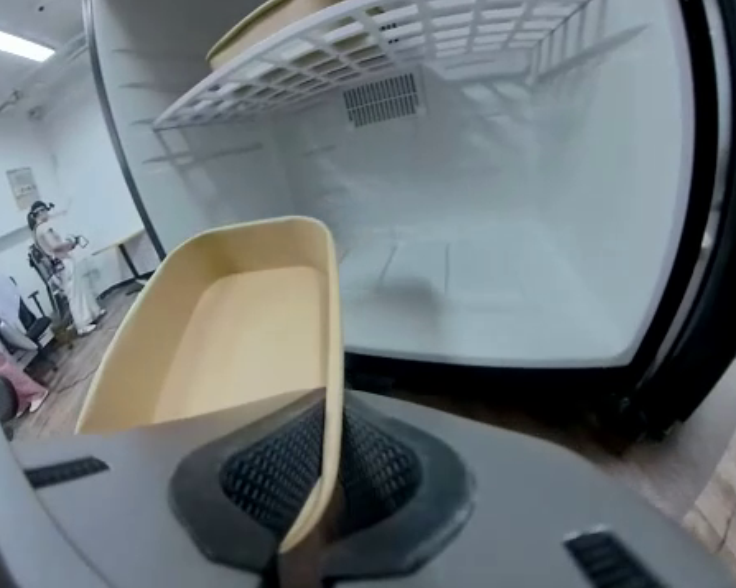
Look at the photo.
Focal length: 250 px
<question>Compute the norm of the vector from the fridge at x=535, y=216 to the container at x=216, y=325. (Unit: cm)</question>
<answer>34.7 cm</answer>
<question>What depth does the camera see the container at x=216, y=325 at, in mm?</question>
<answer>143 mm</answer>
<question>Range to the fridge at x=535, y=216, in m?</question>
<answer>0.270 m</answer>
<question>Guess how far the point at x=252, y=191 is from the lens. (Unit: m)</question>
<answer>0.292 m</answer>
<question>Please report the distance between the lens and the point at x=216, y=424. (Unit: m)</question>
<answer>0.069 m</answer>
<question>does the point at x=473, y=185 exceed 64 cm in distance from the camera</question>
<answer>no</answer>
